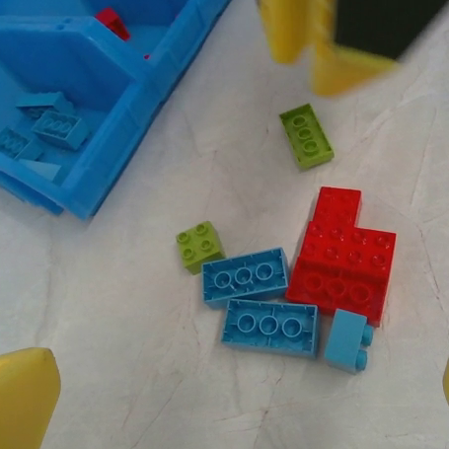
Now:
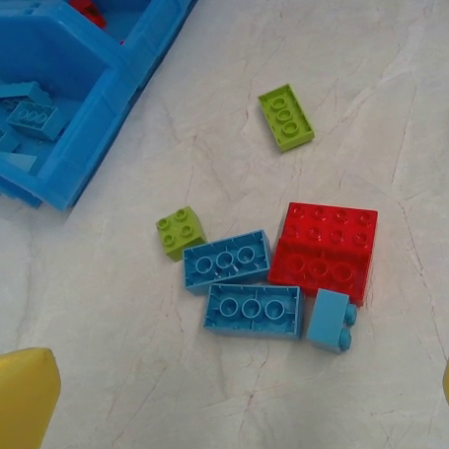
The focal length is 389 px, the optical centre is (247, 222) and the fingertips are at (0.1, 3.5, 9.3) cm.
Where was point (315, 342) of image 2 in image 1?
[331, 362]
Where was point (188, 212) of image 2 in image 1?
[208, 227]
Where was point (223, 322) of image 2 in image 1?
[241, 338]
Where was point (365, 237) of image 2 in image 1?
[383, 259]
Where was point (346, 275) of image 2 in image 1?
[364, 296]
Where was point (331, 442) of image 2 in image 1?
out of view
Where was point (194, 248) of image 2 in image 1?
[213, 262]
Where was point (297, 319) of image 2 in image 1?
[314, 337]
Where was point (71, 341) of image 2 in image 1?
[89, 349]
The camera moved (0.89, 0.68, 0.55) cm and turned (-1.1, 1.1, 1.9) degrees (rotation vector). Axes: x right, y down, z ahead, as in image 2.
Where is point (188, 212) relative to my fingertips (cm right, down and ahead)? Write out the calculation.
In image 1: (208, 227)
Lens distortion: small, but the point shifts too little to triangulate reliably
Depth by eye ≈ 31.1 cm
Right of the camera = (x - centre x) * depth / focal length = (188 - 247) * 31.1 / 389 = -4.7 cm
Down from the camera = (y - centre y) * depth / focal length = (212 - 222) * 31.1 / 389 = -0.8 cm
Offset = (right, down, depth) - fingertips = (-4.7, -0.8, 31.1) - (0.1, 3.5, 9.3) = (-4.8, -4.3, 21.8) cm
Between the fingers? no
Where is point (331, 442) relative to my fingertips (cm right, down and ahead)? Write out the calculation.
In image 1: out of view, so can't triangulate
Depth by eye ≈ 22.9 cm
Right of the camera ≈ 5.0 cm
Down from the camera ≈ 13.1 cm
Offset = (right, down, depth) - fingertips = (5.0, 13.1, 22.9) - (0.1, 3.5, 9.3) = (4.9, 9.6, 13.6) cm
Between the fingers? no
